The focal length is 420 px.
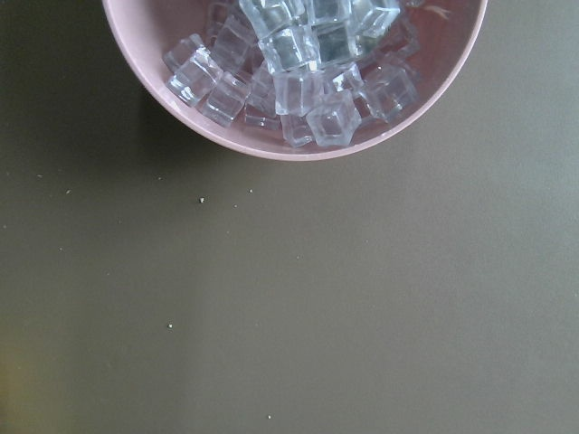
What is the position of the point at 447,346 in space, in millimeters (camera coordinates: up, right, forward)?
(-105, 125, 335)

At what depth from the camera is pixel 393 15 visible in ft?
0.728

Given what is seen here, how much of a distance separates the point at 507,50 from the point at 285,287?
0.249 meters

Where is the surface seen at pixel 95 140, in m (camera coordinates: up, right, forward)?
(0.056, -0.145, 0.311)

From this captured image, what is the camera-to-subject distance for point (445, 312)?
0.332m

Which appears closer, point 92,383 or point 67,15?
point 67,15

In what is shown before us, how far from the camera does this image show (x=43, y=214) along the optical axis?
31.4 cm

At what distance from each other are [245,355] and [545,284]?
0.245 meters

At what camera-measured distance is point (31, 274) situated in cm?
31.7

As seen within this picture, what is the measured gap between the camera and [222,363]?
329 mm

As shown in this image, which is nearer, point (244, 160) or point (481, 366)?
point (244, 160)

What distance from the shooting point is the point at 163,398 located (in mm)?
329

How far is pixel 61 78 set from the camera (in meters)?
0.307

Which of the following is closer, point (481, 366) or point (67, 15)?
point (67, 15)

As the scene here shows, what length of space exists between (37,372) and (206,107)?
0.250m

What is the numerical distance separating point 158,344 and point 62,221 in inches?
4.67

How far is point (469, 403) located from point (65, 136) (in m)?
0.378

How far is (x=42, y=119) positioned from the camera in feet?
1.012

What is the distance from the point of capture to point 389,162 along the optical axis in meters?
0.321

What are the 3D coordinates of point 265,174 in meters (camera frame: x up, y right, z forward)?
(0.031, -0.019, 0.318)

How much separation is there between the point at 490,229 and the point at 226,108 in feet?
0.731
